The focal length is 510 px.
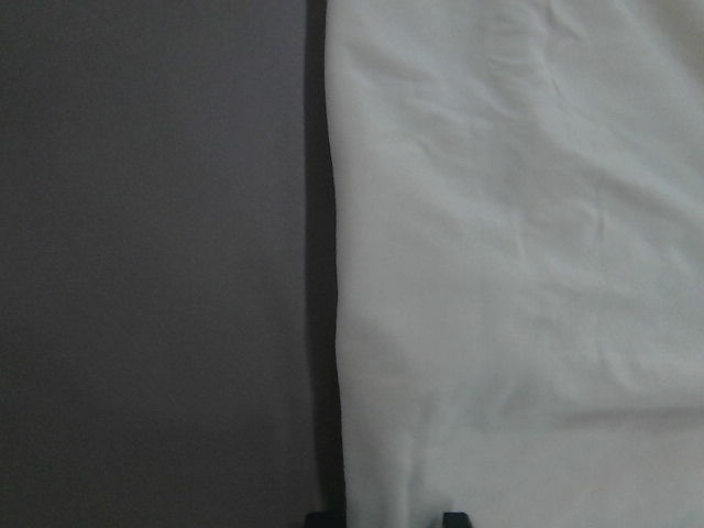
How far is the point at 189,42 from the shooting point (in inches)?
6.24

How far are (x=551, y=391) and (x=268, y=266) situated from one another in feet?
0.331

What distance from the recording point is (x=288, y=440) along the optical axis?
15.3cm

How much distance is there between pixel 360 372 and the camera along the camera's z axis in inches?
5.94

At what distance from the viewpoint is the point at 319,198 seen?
0.541 ft

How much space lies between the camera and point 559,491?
0.564ft

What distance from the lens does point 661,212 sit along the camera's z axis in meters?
0.196

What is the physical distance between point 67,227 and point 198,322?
45mm

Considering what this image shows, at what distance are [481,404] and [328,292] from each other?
0.195 ft

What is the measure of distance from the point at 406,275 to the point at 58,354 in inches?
4.01

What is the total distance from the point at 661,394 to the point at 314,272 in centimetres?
13.5

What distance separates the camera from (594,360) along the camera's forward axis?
0.582ft

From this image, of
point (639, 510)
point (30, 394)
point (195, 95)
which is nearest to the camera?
point (30, 394)

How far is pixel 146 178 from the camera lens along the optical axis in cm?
15.0

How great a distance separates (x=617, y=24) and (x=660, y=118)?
0.041m

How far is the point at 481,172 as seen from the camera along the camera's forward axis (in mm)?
176

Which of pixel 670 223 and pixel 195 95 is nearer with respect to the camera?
pixel 195 95

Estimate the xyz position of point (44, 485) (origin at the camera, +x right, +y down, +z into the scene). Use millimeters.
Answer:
(-81, 57, 134)

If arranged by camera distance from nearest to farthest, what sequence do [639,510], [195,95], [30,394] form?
[30,394], [195,95], [639,510]

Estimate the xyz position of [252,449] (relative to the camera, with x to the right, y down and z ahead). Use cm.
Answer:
(-2.9, 5.3, 14.9)

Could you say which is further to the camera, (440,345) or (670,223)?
(670,223)

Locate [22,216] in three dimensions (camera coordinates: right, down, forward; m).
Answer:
(-0.090, -0.014, 0.140)
